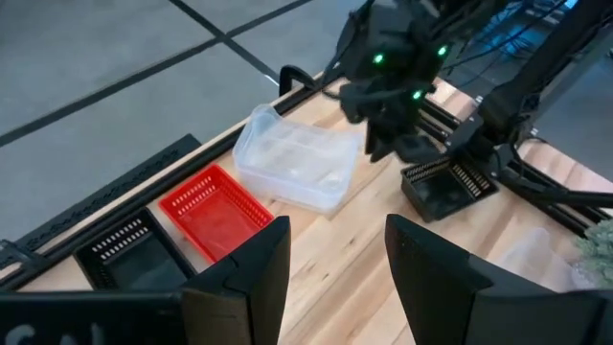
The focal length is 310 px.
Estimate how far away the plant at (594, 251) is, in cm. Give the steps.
Actual size ≈ 8.9 cm
Opposite edges: (594, 225), (594, 282)
Size in pixels = 282 - 225 = 57 px
Distance from the camera = focal length × actual size / size in pixels = 310 × 8.9 / 57 = 48.4 cm
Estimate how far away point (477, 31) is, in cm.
31.7
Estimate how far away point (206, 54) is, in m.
2.062
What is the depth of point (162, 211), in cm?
54.7
